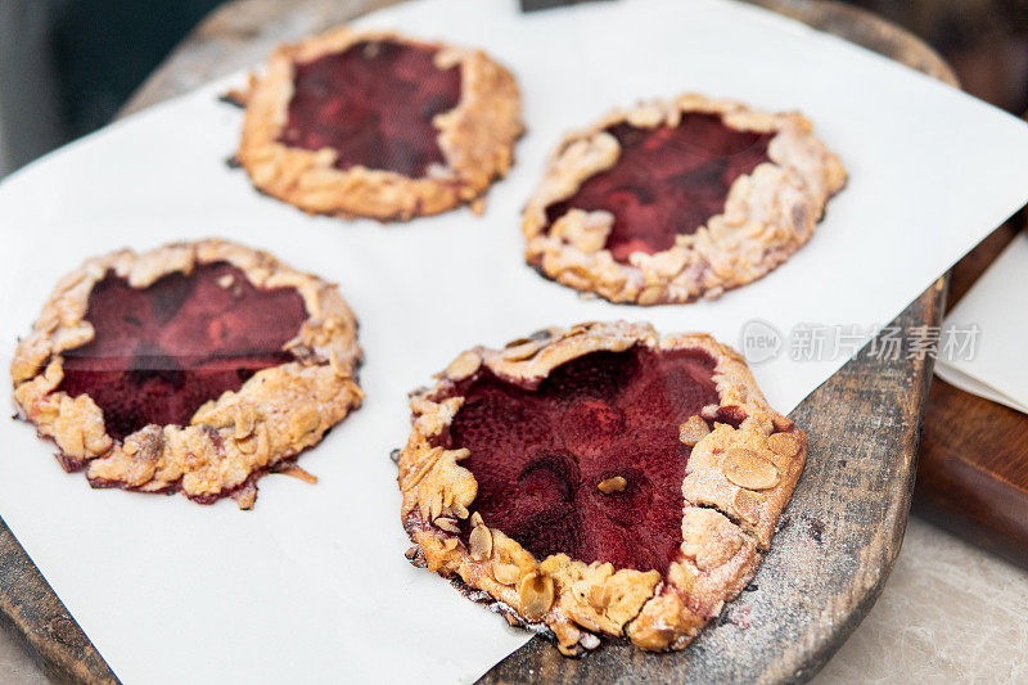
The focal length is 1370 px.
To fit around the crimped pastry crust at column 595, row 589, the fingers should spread 11.7 centimeters.
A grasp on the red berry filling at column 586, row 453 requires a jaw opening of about 8.1 centimeters.
